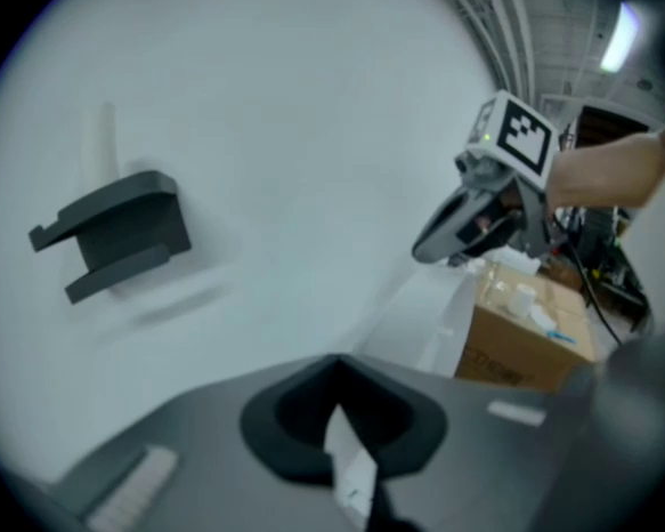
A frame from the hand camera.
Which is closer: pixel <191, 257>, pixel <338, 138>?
Pixel <191, 257>
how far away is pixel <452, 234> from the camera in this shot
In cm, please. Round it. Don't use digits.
Fifteen centimetres
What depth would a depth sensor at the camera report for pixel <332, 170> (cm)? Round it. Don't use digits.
Thirty centimetres
